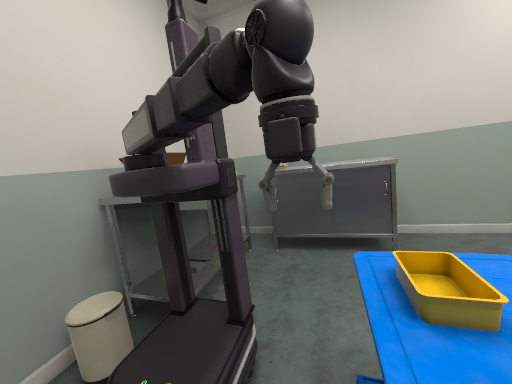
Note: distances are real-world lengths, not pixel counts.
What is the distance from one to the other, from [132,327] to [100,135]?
1352mm

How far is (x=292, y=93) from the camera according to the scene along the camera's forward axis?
0.705 ft

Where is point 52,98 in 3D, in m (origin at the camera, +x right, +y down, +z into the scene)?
(-1.189, -0.546, 1.220)

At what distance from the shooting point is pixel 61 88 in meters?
1.265

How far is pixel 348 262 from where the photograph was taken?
6.314 ft

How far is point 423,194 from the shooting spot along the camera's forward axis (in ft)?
7.494

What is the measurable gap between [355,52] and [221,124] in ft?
7.142

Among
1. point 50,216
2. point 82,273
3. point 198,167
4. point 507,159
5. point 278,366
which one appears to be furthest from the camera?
point 507,159

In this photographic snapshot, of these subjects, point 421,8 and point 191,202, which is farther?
point 421,8

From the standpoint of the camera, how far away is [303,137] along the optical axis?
0.744ft

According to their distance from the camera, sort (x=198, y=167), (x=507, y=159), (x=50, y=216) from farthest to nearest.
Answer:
(x=507, y=159)
(x=50, y=216)
(x=198, y=167)

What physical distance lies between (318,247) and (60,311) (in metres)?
2.125

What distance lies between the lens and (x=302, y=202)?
7.059ft

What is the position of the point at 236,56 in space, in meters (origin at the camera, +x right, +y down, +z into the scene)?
(-0.022, -0.154, 0.237)

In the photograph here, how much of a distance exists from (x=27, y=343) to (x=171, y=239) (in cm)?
89.5

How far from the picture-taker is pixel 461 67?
2.004 meters

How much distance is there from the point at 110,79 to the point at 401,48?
2702 millimetres

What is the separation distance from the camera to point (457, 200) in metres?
2.196

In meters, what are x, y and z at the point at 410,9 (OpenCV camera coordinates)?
(1.517, -1.792, 2.050)

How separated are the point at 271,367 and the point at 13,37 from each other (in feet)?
7.033

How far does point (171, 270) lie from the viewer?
1.074 m

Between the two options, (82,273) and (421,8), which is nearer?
(82,273)
